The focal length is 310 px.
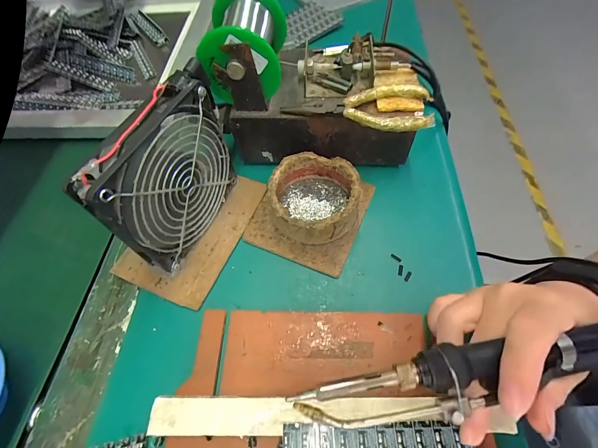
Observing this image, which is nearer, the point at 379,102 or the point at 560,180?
the point at 379,102

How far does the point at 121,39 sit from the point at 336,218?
19.06 inches

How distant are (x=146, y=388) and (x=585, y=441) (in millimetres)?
306

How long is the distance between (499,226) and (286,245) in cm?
118.7

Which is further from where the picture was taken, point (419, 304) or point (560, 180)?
point (560, 180)

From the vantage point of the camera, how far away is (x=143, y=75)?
0.447 meters

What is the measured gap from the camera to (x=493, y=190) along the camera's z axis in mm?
1215

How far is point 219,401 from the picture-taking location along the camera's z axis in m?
0.195

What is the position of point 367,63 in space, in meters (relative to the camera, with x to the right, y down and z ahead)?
(0.065, -0.152, 0.289)

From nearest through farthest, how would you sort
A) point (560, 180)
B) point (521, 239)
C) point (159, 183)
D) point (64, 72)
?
point (159, 183) → point (64, 72) → point (521, 239) → point (560, 180)

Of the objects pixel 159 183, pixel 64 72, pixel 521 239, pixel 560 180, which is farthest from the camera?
pixel 560 180

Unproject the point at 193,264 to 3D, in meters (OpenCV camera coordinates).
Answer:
(-0.098, 0.038, 0.283)

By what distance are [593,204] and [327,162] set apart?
1.529 m

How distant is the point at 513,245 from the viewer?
1.147m

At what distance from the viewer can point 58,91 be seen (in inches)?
16.83

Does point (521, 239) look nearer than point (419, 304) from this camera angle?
No

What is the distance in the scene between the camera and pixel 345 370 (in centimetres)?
22.8

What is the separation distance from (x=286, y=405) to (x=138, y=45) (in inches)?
21.57

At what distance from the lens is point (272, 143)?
315 millimetres

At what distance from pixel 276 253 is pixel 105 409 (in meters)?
0.177

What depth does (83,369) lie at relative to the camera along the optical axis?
0.806 ft

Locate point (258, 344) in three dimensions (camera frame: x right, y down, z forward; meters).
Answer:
(-0.032, 0.095, 0.241)

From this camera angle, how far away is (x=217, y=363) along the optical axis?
23.4 cm
